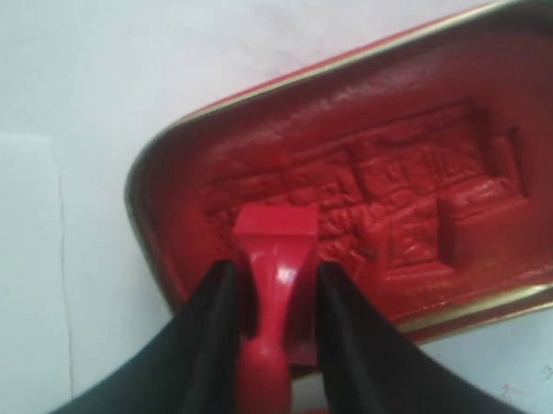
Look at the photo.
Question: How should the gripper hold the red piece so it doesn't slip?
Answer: Firmly, with both fingers

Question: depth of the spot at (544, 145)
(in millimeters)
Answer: 123

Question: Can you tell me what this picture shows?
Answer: A dark gripper is seen close up with a glossy red piece by its fingers, over a red-lined, gold-rimmed container on a white surface.

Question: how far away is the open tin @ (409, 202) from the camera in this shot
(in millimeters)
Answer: 129

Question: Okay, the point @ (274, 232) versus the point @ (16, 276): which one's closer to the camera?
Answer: point @ (274, 232)

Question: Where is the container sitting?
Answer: On a white surface

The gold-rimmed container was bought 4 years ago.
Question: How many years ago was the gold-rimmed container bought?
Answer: It was bought 4 years ago.

